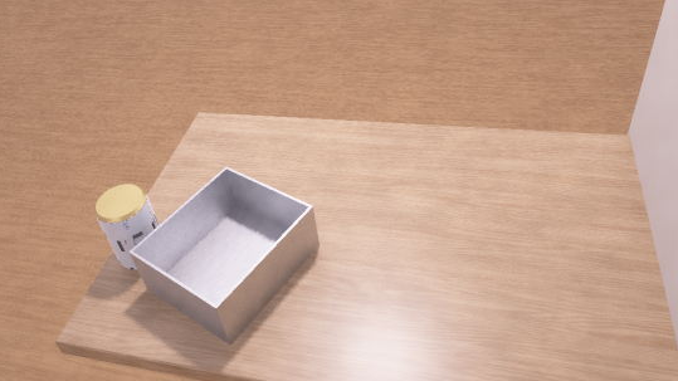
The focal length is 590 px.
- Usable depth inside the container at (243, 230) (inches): 3.0 inches
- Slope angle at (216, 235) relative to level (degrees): 1 deg
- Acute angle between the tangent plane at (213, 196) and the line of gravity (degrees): 0 deg
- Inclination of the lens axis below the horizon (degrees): 44 deg
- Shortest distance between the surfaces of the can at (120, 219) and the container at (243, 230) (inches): 0.8 inches
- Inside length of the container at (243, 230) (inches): 7.3 inches
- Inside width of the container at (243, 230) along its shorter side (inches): 6.2 inches
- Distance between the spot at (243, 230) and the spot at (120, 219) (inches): 7.3 inches
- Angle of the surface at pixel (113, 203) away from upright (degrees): 90 deg
